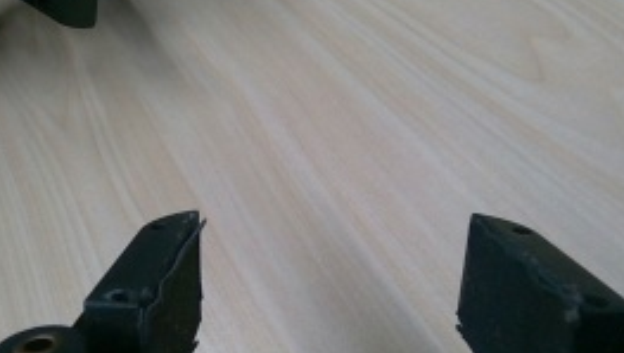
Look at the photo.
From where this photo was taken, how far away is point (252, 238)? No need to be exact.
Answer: 19 centimeters from the camera.
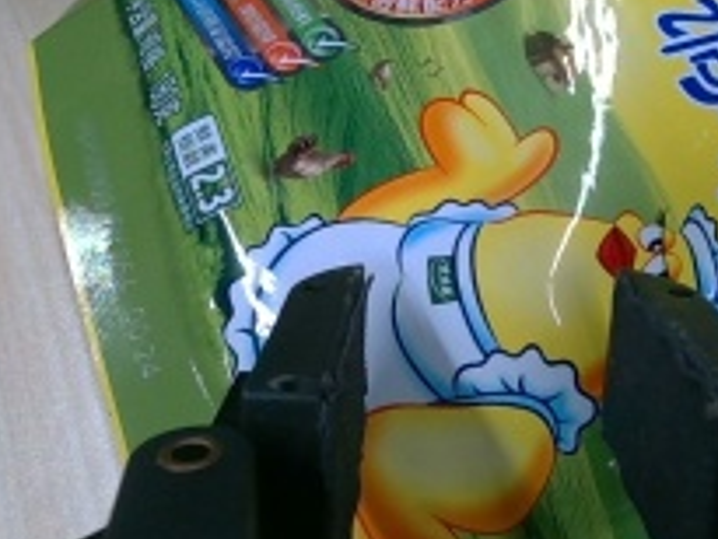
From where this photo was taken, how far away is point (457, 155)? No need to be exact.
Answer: 12 centimeters from the camera.
